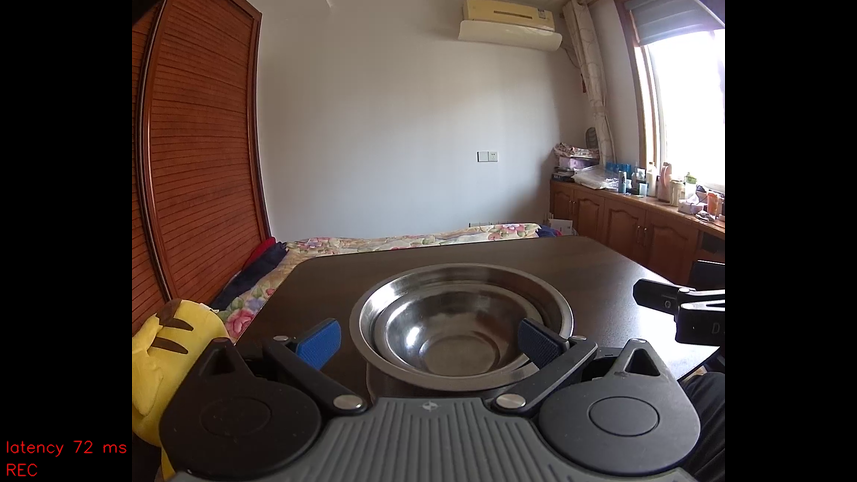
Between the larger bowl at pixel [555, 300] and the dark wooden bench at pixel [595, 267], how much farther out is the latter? 0.7 ft.
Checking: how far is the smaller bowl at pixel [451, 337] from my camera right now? 0.8 ft.
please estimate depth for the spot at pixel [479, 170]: 7.0 ft.
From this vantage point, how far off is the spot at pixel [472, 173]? 7.0 ft.
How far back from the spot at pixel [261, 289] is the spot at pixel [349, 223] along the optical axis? 4.5 ft.
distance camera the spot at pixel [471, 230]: 5.0 ft.
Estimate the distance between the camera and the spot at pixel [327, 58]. 5.4 ft.
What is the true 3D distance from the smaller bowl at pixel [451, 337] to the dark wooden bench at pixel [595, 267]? 1.1 ft.
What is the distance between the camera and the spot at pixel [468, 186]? 7.1 ft.
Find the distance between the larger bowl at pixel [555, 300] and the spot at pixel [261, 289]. 3.0 ft.
